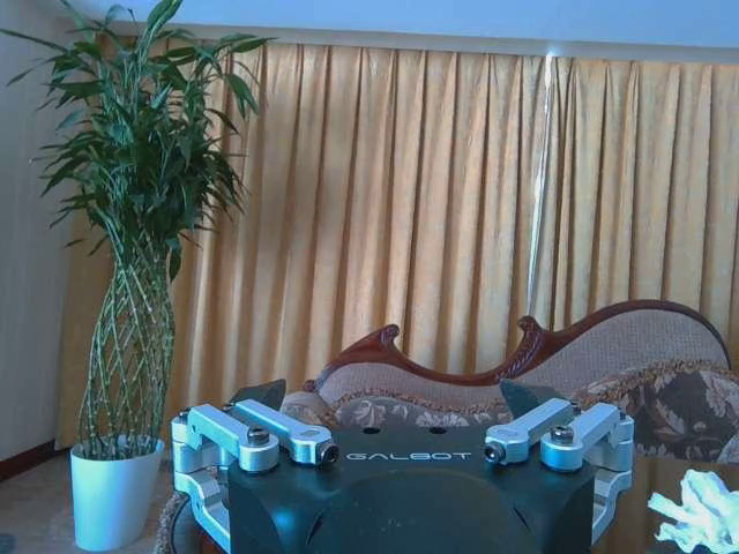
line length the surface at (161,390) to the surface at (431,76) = 2.05 m.
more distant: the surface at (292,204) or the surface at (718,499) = The surface at (292,204).
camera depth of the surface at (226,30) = 2.28 m.
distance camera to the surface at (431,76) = 2.45 m.
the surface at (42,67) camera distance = 2.17 m.
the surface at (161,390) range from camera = 1.83 m.
